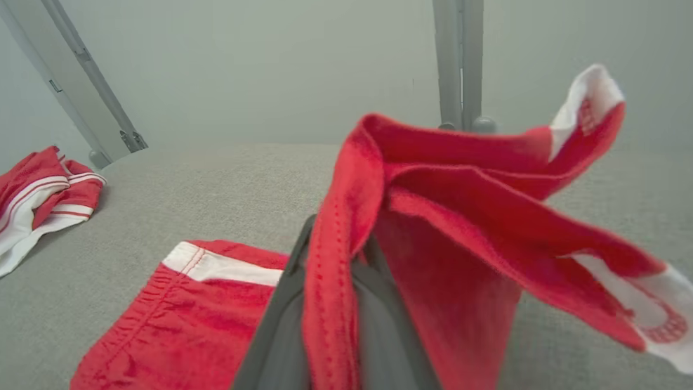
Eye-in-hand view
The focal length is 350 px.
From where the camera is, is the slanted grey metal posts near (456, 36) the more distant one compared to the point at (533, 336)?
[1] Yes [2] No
[1] Yes
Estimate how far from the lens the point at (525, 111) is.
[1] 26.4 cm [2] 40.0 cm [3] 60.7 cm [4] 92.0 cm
[3] 60.7 cm
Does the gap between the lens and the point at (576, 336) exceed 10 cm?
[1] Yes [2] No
[1] Yes
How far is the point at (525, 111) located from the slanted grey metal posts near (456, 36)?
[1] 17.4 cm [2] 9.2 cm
[1] 17.4 cm
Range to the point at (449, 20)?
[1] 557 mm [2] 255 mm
[1] 557 mm
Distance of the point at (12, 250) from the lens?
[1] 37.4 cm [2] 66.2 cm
[1] 37.4 cm
